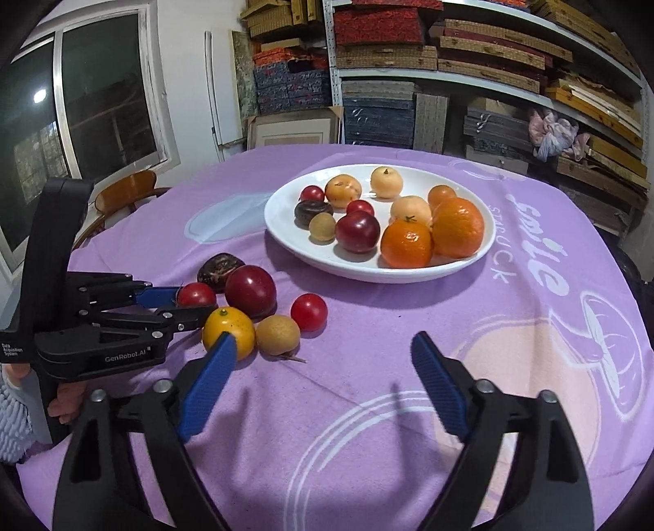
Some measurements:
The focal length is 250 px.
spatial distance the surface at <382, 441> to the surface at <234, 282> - 148 mm.
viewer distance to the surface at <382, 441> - 115 mm.
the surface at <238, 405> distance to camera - 138 mm.
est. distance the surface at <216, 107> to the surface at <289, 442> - 1685 mm.
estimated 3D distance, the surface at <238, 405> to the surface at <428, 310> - 157 mm.
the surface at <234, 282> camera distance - 179 mm.
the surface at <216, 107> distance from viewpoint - 1217 mm.
